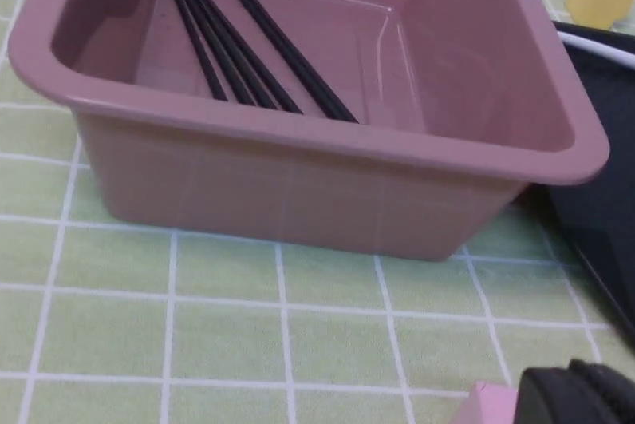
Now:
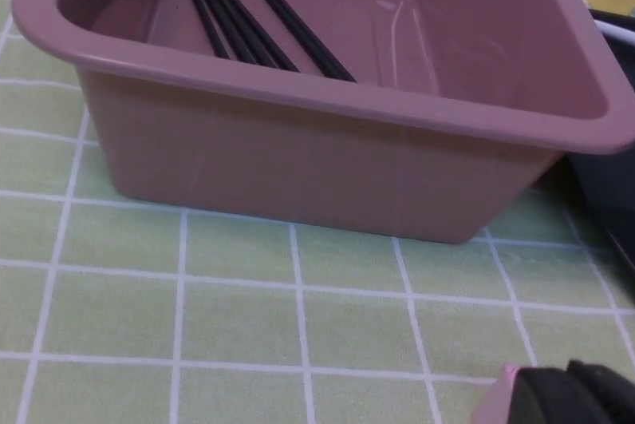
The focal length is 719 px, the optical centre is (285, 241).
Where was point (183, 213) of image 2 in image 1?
[173, 235]
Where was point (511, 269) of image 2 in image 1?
[487, 285]
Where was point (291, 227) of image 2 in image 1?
[277, 247]
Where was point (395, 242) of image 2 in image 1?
[376, 260]
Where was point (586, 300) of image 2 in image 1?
[558, 315]
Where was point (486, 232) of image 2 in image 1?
[463, 250]
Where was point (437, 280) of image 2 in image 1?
[416, 297]
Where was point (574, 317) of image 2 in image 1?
[546, 331]
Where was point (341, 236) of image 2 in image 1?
[325, 255]
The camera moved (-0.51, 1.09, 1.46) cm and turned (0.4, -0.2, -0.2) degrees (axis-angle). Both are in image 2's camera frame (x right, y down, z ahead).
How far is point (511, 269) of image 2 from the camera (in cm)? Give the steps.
In image 1: (487, 285)
Lens distortion: small
Corrected for the turn = (487, 285) rotated by (-0.4, 0.2, 0.2) degrees = (490, 291)
Disparity in y = 291 - 269 = 22 px
Pixels from centre = 291 - 241 = 50 px
Depth = (focal length · move down - pixels from centre · move ahead) / disparity = (719 · 1.09 - 50 · 1.46) / 22 = (783.71 - 73) / 22 = 710.71 / 22 = 32.3 cm
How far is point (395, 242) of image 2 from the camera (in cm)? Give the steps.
In image 1: (376, 260)
Lens distortion: small
Corrected for the turn = (376, 260) rotated by (-0.4, 0.2, 0.2) degrees = (378, 265)
Disparity in y = 265 - 242 = 23 px
Pixels from centre = 265 - 241 = 24 px
Depth = (focal length · move down - pixels from centre · move ahead) / disparity = (719 · 1.09 - 24 · 1.46) / 23 = (783.71 - 35.04) / 23 = 748.67 / 23 = 32.6 cm
